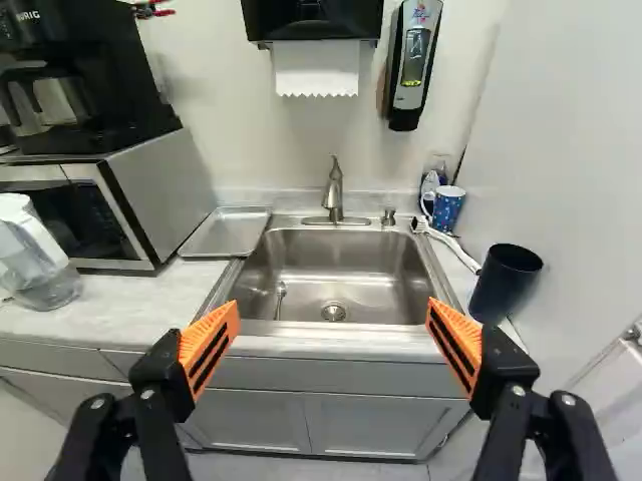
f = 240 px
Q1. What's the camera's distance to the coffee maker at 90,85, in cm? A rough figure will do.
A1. 55 centimetres

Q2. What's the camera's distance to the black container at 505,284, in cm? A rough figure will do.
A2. 45 centimetres

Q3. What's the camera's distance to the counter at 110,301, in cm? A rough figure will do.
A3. 61 centimetres

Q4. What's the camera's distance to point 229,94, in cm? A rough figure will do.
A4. 77 centimetres

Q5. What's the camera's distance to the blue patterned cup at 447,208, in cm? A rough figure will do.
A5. 78 centimetres

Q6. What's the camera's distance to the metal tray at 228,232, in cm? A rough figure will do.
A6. 85 centimetres

